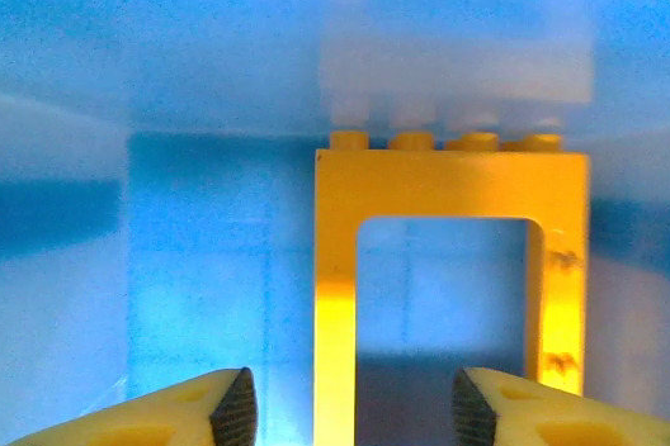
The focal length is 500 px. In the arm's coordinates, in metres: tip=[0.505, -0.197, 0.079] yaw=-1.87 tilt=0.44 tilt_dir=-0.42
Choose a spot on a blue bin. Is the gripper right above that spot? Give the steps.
Blue bin: at (188, 261)
Where the gripper would land: (347, 355)
Offset right in the image ≈ -0.045 m
Offset up in the image ≈ 0.018 m
Image right, in the arm's axes = (cos(yaw), sin(yaw)) = (cos(-1.87), sin(-1.87)) = (-0.295, -0.956)
Image up, in the arm's axes = (-sin(yaw), cos(yaw)) = (0.956, -0.295)
Move = offset right × image right + offset up × image up = -0.045 × (-0.295, -0.956) + 0.018 × (0.956, -0.295) = (0.030, 0.038) m
Goal = tip + move = (0.505, -0.197) + (0.030, 0.038) = (0.535, -0.159) m
Distance to move = √(0.030² + 0.038²) = 0.048 m
Lined up (within 0.02 m)? 0.048 ≥ 0.02, so no
